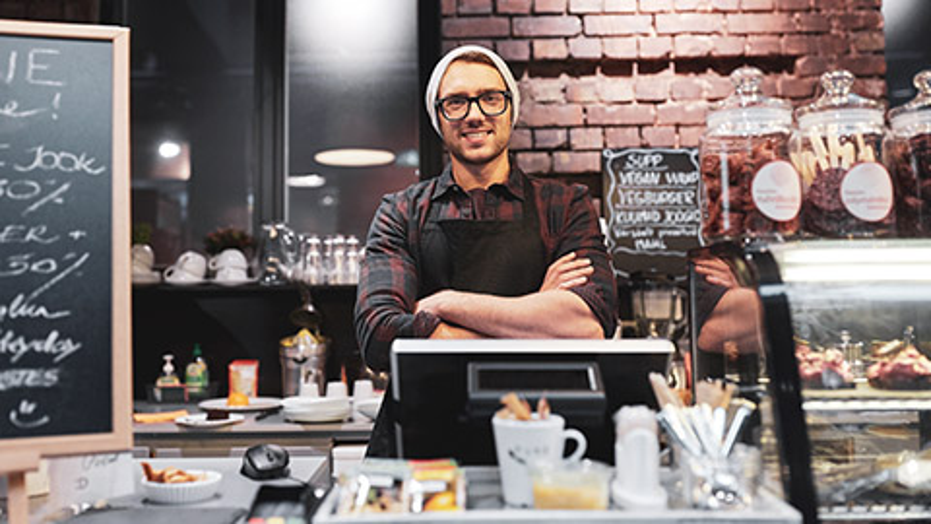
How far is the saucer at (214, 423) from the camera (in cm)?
287.3
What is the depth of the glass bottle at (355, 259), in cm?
349.5
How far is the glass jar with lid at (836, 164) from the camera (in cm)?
138.3
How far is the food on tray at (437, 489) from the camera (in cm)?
107.2
